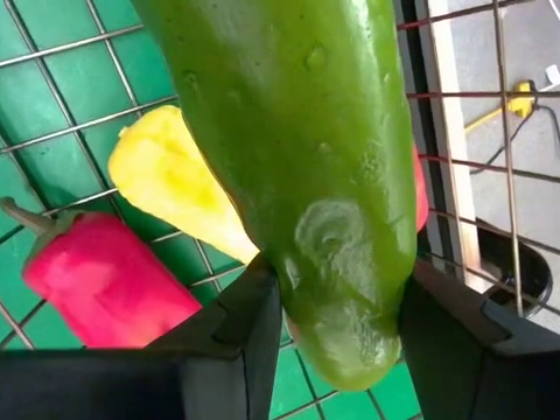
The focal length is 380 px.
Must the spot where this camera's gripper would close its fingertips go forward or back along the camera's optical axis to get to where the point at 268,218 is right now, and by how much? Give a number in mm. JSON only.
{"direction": "back", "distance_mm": 19}

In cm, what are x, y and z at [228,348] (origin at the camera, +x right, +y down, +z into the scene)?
(-0.8, 2.1, 5.9)

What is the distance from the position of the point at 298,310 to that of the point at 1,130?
141 mm

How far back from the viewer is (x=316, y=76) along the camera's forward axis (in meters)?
0.074

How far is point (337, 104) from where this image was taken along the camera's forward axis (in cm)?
7.6

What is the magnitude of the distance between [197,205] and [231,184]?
0.055m

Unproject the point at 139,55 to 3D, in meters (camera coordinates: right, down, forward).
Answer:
(-0.057, -0.063, 0.159)

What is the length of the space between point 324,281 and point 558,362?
0.173 ft

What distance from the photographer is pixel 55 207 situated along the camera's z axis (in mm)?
170

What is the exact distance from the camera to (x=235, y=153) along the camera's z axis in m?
0.084

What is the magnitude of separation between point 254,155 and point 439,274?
5.2 cm

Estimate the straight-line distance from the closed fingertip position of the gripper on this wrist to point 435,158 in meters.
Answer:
0.103

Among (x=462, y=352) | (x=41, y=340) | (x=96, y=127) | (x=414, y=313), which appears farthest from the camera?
(x=41, y=340)

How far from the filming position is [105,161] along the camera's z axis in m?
0.168

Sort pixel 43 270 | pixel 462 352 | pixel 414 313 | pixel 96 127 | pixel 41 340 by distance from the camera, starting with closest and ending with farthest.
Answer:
pixel 462 352 < pixel 414 313 < pixel 43 270 < pixel 96 127 < pixel 41 340

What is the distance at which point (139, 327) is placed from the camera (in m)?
0.159

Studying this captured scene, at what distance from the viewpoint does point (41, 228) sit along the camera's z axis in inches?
5.78

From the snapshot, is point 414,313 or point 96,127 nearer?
point 414,313

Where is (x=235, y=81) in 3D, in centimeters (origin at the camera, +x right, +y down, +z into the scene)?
(-0.9, -2.5, 7.5)

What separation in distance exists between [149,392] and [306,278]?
0.058 metres

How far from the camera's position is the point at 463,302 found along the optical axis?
7.3 centimetres

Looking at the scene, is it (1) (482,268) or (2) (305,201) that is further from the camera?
(1) (482,268)

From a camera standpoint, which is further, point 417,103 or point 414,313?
point 417,103

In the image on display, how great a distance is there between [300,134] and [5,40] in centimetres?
13.5

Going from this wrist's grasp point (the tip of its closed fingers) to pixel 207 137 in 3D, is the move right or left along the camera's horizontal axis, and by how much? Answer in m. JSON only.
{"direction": "left", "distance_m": 0.035}

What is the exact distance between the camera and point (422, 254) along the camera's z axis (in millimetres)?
211

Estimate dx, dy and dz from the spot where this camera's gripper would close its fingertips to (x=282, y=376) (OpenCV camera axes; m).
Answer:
(-0.017, 0.080, 0.115)
